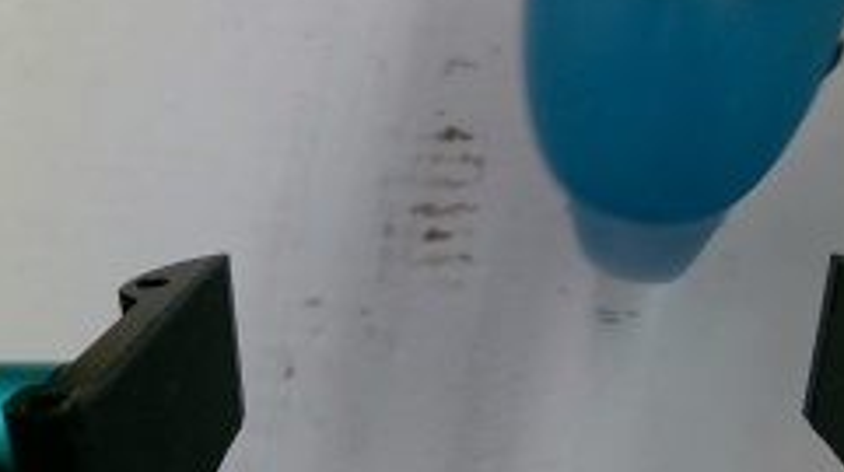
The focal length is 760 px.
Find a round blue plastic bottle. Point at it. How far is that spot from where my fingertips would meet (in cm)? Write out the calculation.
Where the fingertips would meet: pixel (524, 333), depth ≈ 11.4 cm
Round blue plastic bottle: pixel (677, 43), depth ≈ 11.4 cm
Forward = object depth − fingertip depth = 11.4 − 11.4 = 0.0 cm
Right of the fingertips ≈ 2.3 cm
Down from the fingertips ≈ -4.3 cm
Distance = √(forward² + right² + down²) = √(0.0² + 2.3² + (-4.3)²) = 4.9 cm
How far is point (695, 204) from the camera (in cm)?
12.9
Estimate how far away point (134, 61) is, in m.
0.363
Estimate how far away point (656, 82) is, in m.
0.117
